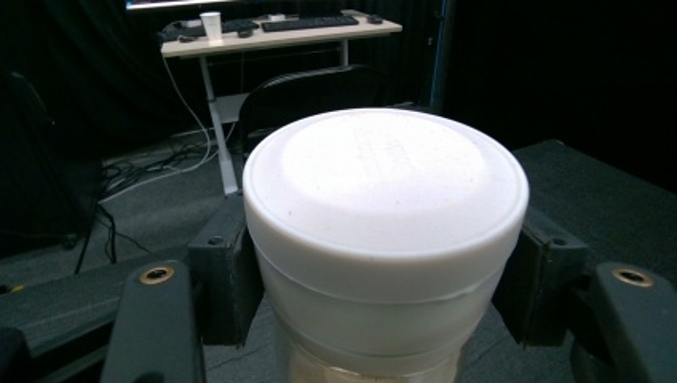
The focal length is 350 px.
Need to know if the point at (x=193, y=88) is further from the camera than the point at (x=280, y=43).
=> Yes.
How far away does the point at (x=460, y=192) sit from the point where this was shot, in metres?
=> 0.07 metres.
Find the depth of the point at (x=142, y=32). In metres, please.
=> 1.91 metres.
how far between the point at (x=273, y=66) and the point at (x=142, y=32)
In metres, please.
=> 0.74 metres.
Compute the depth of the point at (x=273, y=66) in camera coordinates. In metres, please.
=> 2.15 metres.
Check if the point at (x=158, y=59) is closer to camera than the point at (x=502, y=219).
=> No.
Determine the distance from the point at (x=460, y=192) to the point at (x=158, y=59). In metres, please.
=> 2.35 metres.
